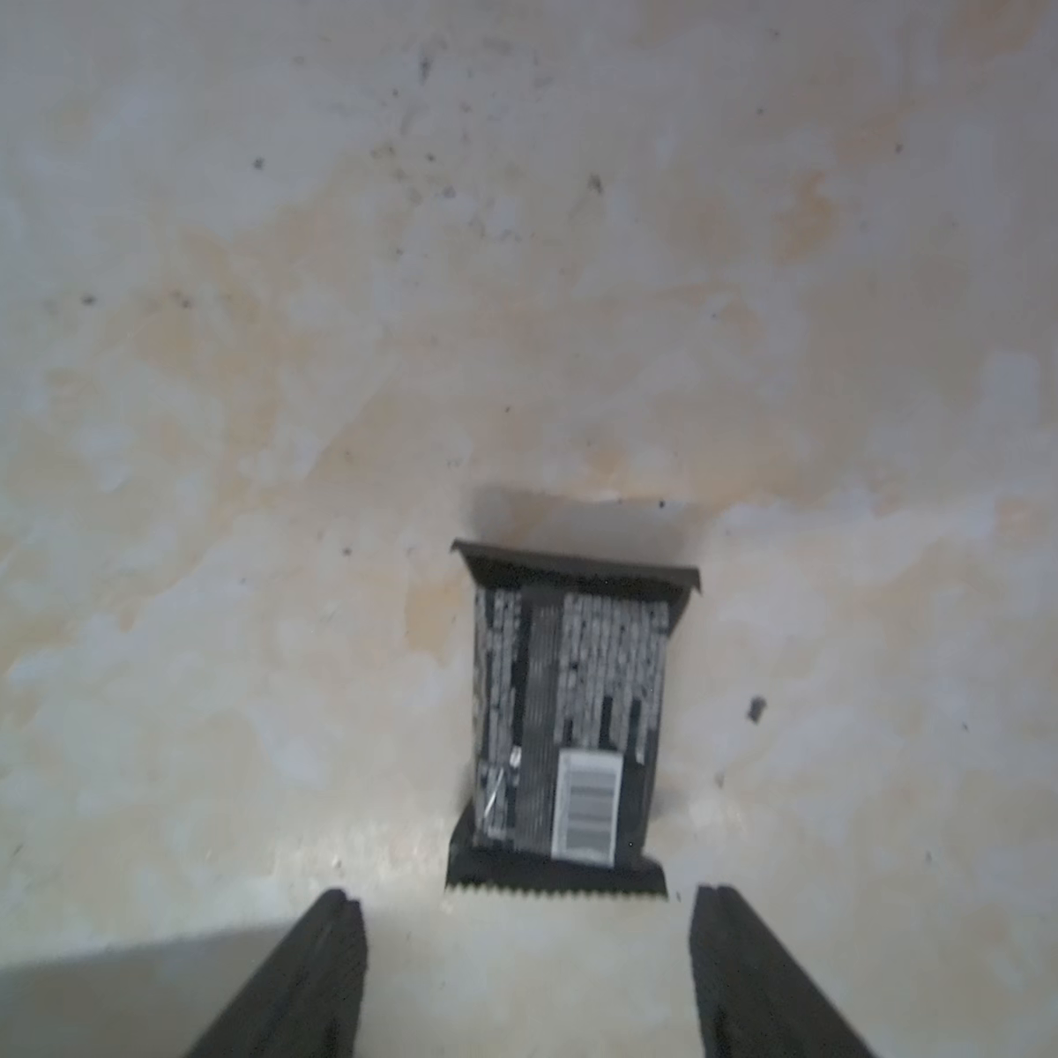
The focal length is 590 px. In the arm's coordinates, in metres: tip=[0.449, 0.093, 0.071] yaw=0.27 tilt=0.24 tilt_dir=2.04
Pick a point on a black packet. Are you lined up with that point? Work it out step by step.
Black packet: at (575, 622)
Spot straight below the gripper: (544, 750)
Error right in the picture ≈ 0.007 m
Error up in the picture ≈ 0.027 m
Picture right, in the arm's axes = (cos(yaw), sin(yaw)) = (cos(0.27), sin(0.27)) = (0.964, 0.267)
Picture up, in the arm's axes = (-sin(yaw), cos(yaw)) = (-0.267, 0.964)
Move = error right × picture right + error up × picture up = 0.007 × (0.964, 0.267) + 0.027 × (-0.267, 0.964) = (0.000, 0.028) m
New position = tip + move = (0.449, 0.093) + (0.000, 0.028) = (0.449, 0.121) m
Length of the move = √(0.000² + 0.028²) = 0.028 m
Lined up (within 0.02 m)? 0.028 ≥ 0.02, so no
